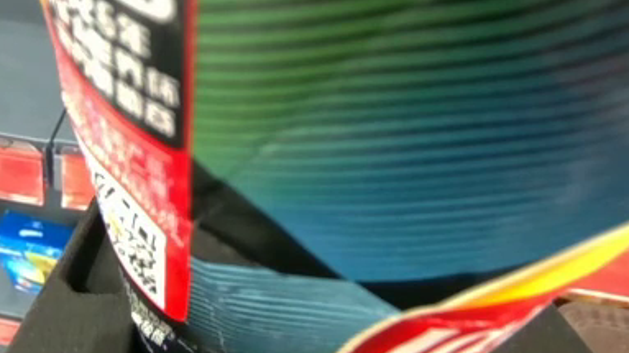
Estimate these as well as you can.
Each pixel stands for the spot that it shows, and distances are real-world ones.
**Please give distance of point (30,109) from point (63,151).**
5.5 centimeters

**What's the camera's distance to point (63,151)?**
33.6 centimeters

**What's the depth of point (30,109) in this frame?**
35.9 centimeters

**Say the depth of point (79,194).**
35.4 centimeters

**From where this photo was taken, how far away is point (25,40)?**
39.2 centimeters

